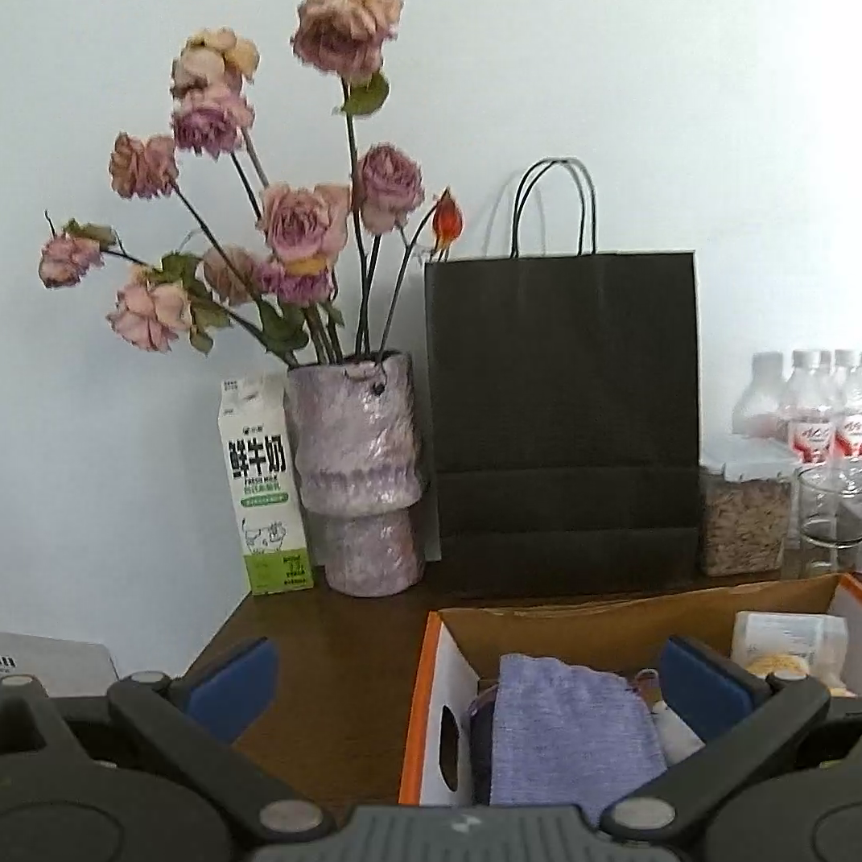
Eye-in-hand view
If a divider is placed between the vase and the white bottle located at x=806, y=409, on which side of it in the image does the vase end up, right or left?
left
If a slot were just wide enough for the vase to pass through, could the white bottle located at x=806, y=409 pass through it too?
yes
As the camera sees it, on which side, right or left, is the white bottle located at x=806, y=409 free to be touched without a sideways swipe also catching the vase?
right
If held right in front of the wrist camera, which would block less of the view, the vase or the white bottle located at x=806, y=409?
the white bottle
